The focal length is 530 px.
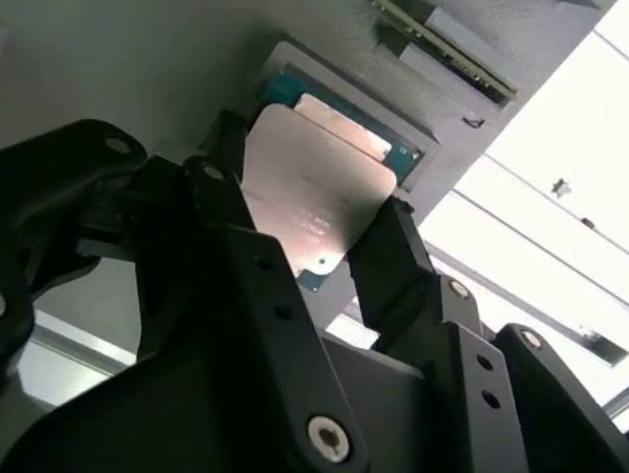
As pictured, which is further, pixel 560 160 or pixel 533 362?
pixel 560 160

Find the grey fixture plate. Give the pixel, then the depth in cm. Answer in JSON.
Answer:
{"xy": [115, 10], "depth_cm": 14.2}

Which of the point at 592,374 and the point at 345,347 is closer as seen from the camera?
the point at 345,347

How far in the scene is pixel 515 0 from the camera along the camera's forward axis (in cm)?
14.8

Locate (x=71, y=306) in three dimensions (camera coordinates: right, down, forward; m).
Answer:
(-0.091, 0.026, 0.193)

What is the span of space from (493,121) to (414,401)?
0.108m

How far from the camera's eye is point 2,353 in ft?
0.190

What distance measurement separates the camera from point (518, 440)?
8.2cm

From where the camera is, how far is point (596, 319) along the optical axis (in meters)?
0.221

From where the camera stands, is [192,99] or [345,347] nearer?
[345,347]

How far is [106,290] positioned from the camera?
7.49 inches

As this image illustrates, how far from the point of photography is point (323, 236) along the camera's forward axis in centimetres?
15.0

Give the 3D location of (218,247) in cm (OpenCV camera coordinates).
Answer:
(-1.6, 0.2, 8.5)

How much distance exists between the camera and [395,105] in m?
0.160

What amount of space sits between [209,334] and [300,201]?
0.231ft

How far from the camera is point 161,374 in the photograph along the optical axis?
70 millimetres

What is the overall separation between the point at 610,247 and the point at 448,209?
0.065 m

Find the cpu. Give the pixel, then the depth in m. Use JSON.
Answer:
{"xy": [315, 190], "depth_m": 0.144}

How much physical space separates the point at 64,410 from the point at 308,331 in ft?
0.111
